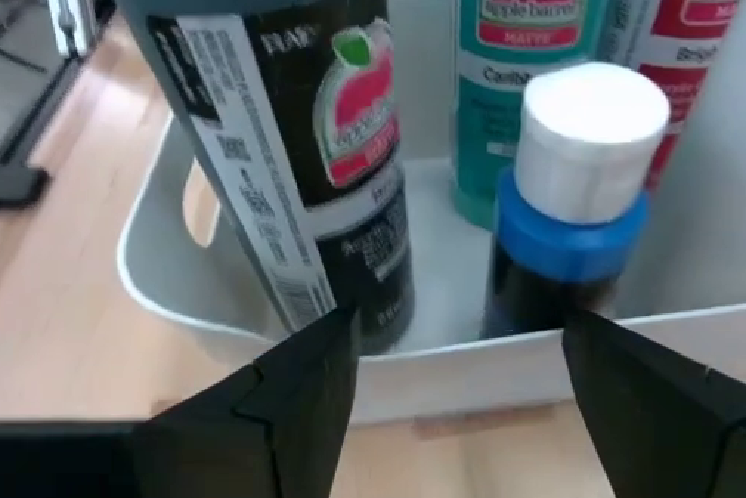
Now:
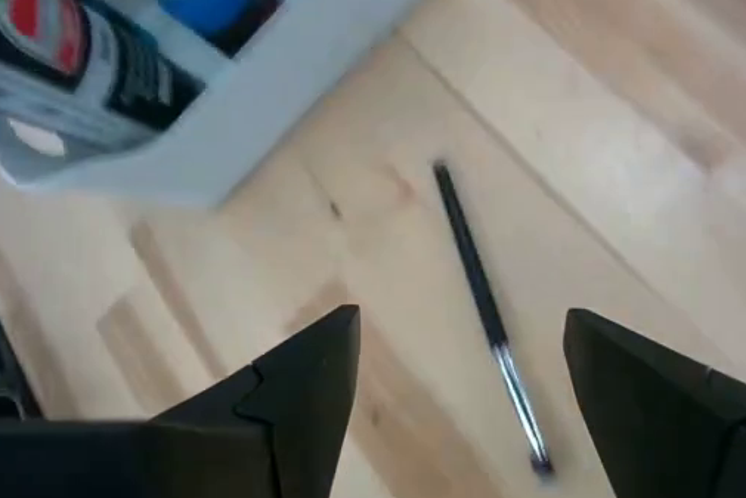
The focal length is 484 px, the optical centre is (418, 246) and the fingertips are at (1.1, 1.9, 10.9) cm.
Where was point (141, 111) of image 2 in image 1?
[343, 270]
